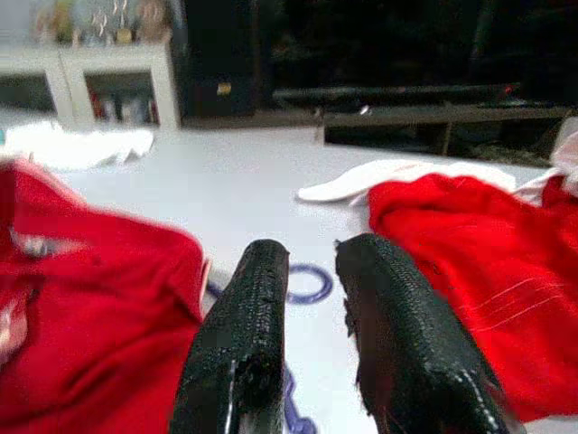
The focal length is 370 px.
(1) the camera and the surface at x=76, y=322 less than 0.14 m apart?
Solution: no
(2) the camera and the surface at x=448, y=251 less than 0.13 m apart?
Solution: no
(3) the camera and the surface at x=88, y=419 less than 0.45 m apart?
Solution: yes
